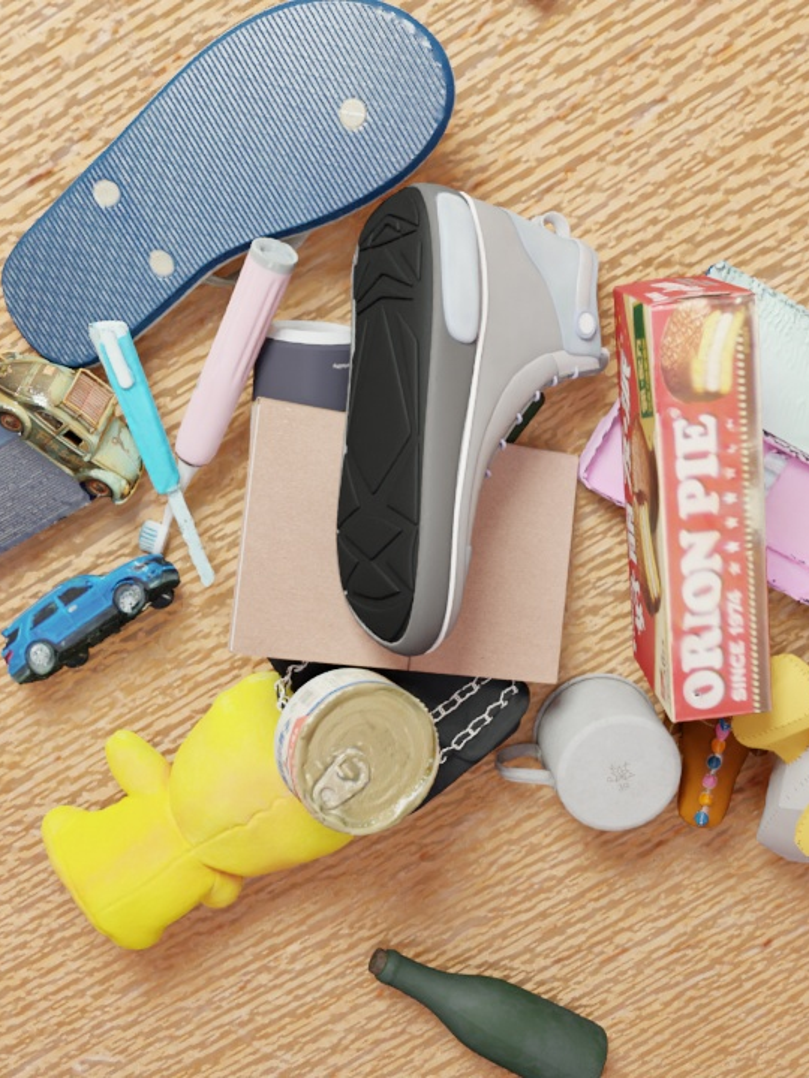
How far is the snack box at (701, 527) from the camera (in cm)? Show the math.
Endpoints: (681, 277), (706, 721)
True span ≈ 25.2 cm
Span in the image = √((706 - 681)² + (721 - 277)²) = 445 px
Focal length ≈ 1370 px
Distance from the camera = focal length · true span / span in the image = 1370 · 25.2 / 445 = 77.6 cm
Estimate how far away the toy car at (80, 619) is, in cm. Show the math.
Endpoints: (7, 672), (170, 562)
True span ≈ 12.0 cm
Span in the image = √((170 - 7)² + (672 - 562)²) = 197 px
Distance from the camera = focal length · true span / span in the image = 1370 · 12.0 / 197 = 83.5 cm
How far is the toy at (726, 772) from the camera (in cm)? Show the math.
Endpoints: (710, 721), (710, 826)
True span ≈ 6.7 cm
Span in the image = 826 - 721 = 105 px
Distance from the camera = focal length · true span / span in the image = 1370 · 6.7 / 105 = 87.4 cm
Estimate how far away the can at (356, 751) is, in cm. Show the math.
Endpoints: (356, 668), (356, 836)
True span ≈ 9.4 cm
Span in the image = 836 - 668 = 168 px
Distance from the camera = focal length · true span / span in the image = 1370 · 9.4 / 168 = 76.7 cm
